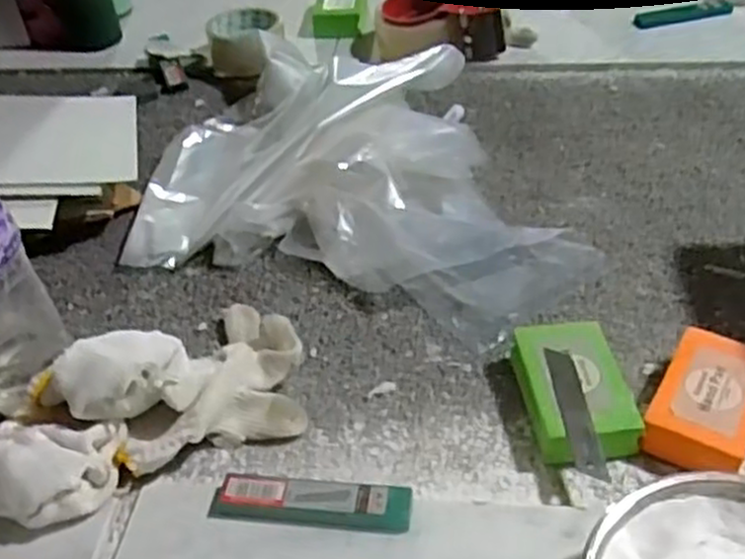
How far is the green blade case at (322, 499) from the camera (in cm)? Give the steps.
Endpoints: (215, 495), (411, 511)
True span ~ 11.6 cm
Span in the image = sqrt((411 - 215)**2 + (511 - 495)**2) = 197 px
Focal length ~ 790 px
Depth = focal length * true span / span in the image = 790 * 11.6 / 197 = 46.5 cm
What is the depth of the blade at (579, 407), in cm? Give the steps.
Endpoints: (555, 350), (594, 477)
True span ~ 8.2 cm
Span in the image = sqrt((594 - 555)**2 + (477 - 350)**2) = 133 px
Depth = focal length * true span / span in the image = 790 * 8.2 / 133 = 48.7 cm
